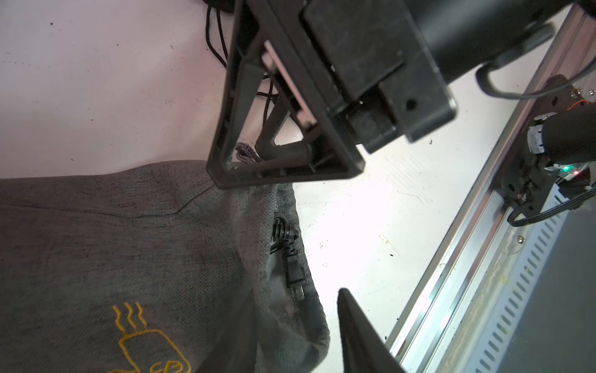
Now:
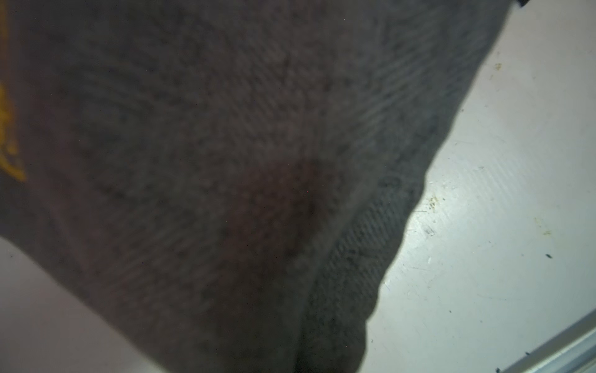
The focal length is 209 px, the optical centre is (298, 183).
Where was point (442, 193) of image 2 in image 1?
[325, 238]
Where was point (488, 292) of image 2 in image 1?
[367, 289]
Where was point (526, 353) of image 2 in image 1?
[397, 319]
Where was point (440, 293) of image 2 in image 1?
hidden
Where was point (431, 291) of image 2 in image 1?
[335, 303]
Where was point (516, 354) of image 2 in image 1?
[392, 322]
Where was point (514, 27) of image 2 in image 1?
hidden
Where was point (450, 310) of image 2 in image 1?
hidden
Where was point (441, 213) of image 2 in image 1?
[328, 249]
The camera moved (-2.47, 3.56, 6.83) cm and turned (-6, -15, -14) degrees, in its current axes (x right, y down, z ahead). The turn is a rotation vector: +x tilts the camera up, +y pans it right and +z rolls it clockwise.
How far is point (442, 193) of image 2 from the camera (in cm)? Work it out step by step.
In image 1: (325, 238)
Lens distortion: small
With the camera's turn undone = (325, 238) rotated by (6, 15, 14) degrees = (370, 230)
Disparity in x = 370 - 442 = -72 px
Pixels from centre = 370 - 298 = 72 px
Depth = (focal length * move right - pixels from centre * move ahead) / disparity = (209 * (-2.47) - 72 * 6.83) / (-72) = (-516.23 - 491.76) / (-72) = -1007.99 / (-72) = 14.0 cm
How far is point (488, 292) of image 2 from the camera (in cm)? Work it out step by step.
In image 1: (367, 289)
Lens distortion: small, but non-square pixels can throw off triangulation
Estimated depth ≈ 14.1 cm
